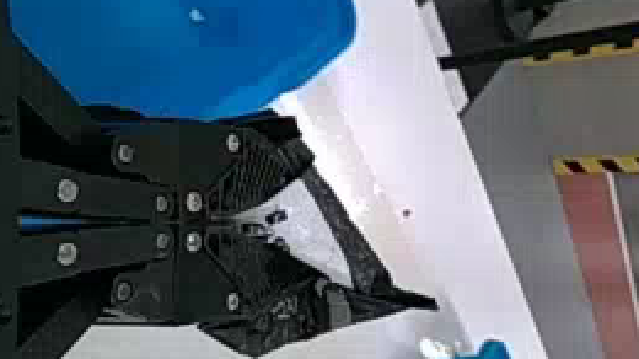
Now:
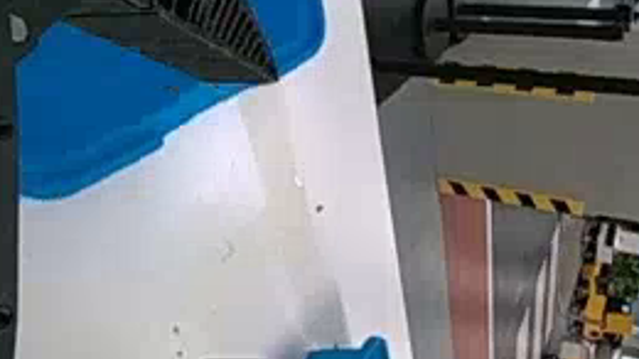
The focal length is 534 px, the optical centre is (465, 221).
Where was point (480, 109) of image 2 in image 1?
[581, 79]
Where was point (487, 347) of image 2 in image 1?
[636, 324]
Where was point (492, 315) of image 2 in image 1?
[635, 291]
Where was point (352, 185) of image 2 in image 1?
[440, 182]
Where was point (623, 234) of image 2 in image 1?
out of view
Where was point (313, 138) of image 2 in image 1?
[384, 140]
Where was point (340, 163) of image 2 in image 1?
[420, 161]
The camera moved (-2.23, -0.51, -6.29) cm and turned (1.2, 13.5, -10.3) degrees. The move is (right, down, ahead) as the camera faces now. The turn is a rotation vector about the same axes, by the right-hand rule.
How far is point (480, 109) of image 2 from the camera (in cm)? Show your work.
Same point in image 1: (581, 79)
Lens distortion: small
Without the rotation = (581, 79) rotated by (-1.2, -13.5, 10.3) degrees = (475, 106)
Disparity in x = 475 − 480 = -5 px, too small to triangulate
Estimated depth ≈ 261.5 cm
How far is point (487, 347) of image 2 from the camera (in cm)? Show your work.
Same point in image 1: (636, 324)
Lens distortion: small
Without the rotation = (636, 324) rotated by (-1.2, -13.5, 10.3) degrees = (485, 348)
Disparity in x = 485 − 487 = -2 px, too small to triangulate
Estimated depth ≈ 474.1 cm
